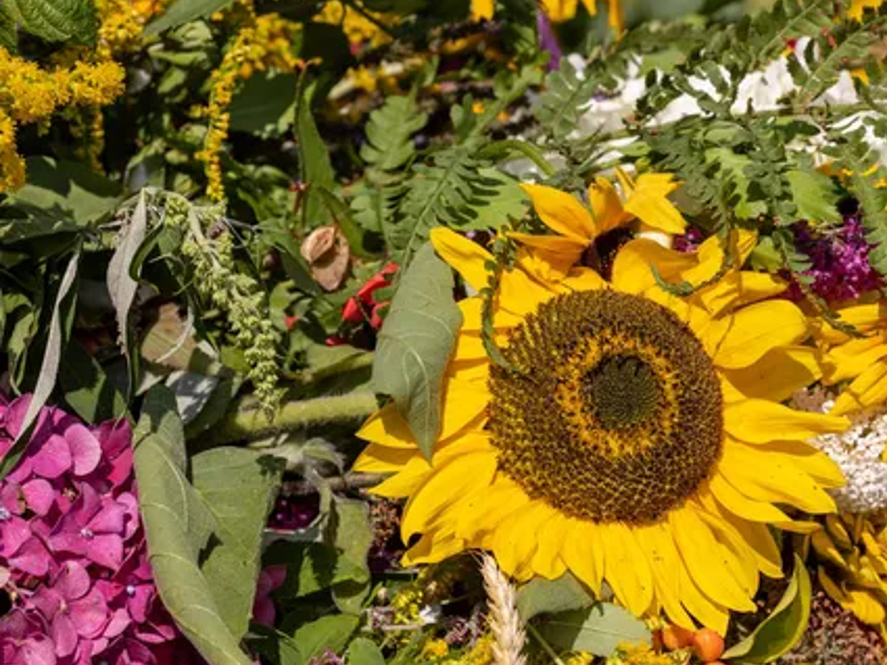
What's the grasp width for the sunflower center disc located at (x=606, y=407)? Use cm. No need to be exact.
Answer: Around 8 cm.
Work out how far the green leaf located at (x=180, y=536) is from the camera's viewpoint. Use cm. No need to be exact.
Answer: Around 66 cm.
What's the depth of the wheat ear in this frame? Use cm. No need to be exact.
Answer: Around 67 cm.
